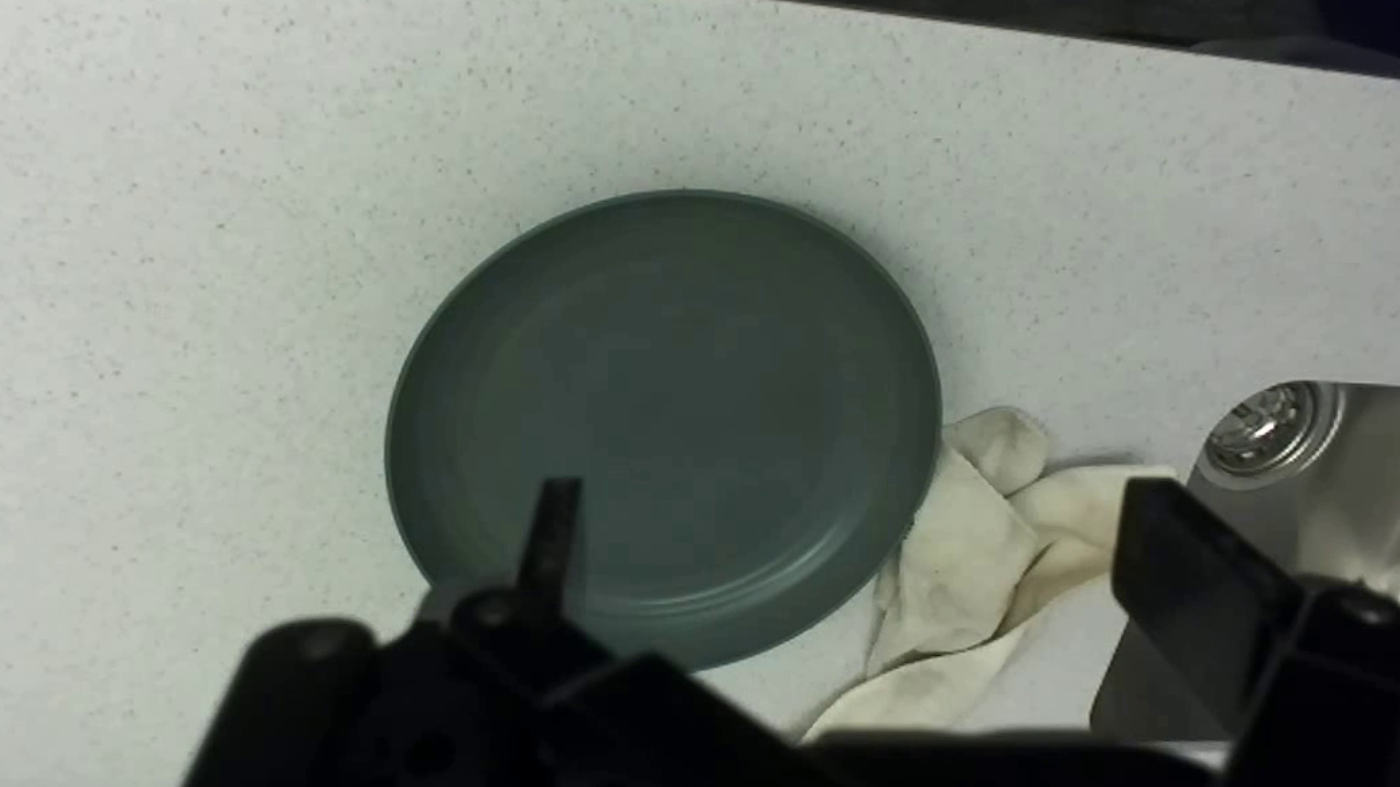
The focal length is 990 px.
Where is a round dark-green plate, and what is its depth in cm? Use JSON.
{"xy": [678, 352], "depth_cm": 45.3}
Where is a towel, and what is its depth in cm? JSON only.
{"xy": [1012, 534], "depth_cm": 47.2}
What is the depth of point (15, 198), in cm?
38.8
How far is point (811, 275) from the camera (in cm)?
44.0
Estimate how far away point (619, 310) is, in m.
0.440
